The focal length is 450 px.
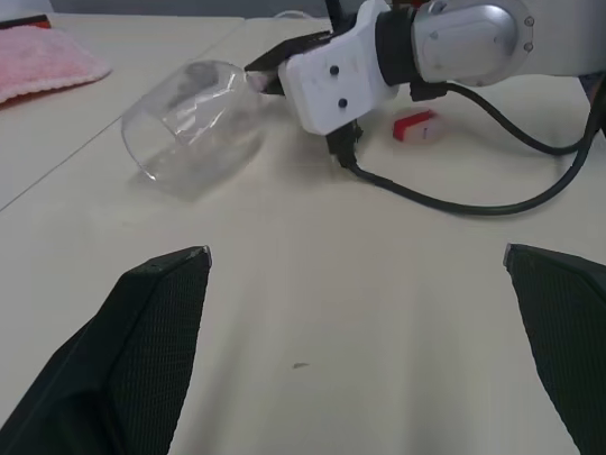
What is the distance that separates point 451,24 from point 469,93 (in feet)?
0.338

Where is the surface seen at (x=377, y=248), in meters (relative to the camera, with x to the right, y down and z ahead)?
(0.042, 0.012, 0.244)

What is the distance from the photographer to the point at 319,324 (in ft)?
0.681

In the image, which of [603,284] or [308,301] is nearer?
[603,284]

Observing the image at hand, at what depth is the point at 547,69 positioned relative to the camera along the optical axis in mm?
246

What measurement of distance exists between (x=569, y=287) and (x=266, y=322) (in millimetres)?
152

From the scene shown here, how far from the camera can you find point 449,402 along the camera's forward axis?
0.573ft

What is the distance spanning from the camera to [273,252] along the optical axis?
24.7cm

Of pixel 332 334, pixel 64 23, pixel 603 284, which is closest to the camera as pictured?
pixel 603 284

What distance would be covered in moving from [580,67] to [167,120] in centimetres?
24.7

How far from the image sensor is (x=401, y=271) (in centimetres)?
23.0

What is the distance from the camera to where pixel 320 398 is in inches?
7.06

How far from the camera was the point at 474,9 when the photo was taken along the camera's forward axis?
0.242 m

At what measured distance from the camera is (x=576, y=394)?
0.075 m

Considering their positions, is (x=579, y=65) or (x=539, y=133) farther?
(x=539, y=133)

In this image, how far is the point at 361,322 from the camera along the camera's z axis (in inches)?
8.13

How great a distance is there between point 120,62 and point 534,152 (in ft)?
1.483

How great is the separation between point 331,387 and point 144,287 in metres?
0.127

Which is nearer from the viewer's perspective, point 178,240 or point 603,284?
point 603,284

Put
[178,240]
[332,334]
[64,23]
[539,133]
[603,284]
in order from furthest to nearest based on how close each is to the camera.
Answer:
[64,23], [539,133], [178,240], [332,334], [603,284]

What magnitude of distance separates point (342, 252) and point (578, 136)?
8.63 inches

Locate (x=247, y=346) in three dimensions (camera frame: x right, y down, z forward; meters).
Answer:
(-0.024, 0.053, 0.200)

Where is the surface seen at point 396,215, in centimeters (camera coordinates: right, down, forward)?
(5.7, -0.7, 26.6)
